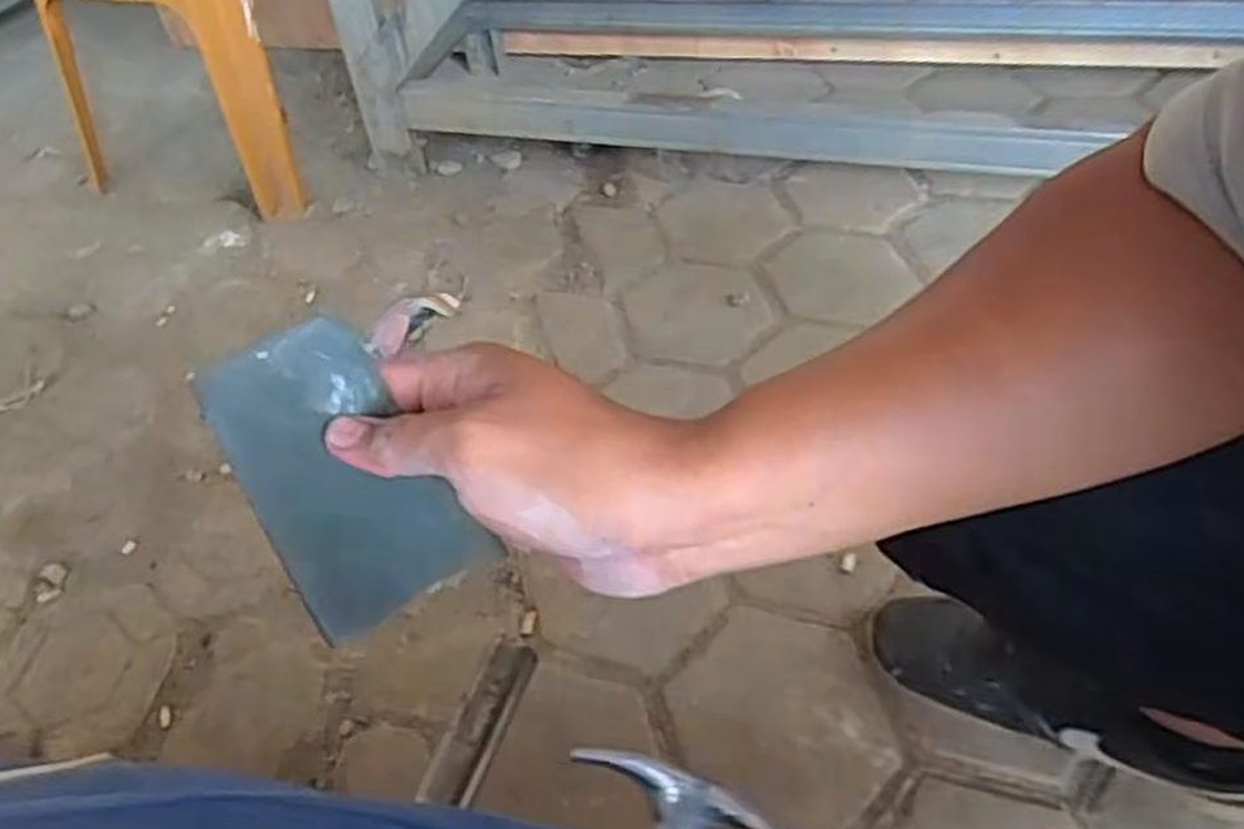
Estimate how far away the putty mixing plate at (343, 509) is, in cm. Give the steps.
Edge pixels: (263, 338), (416, 599)
Actual span ≈ 12.5 cm
Apparent span = sqrt((416 - 263)^2 + (599 - 338)^2) = 303 px
Focal length ≈ 900 px
Depth = focal length * actual span / apparent span = 900 * 12.5 / 303 = 37.1 cm
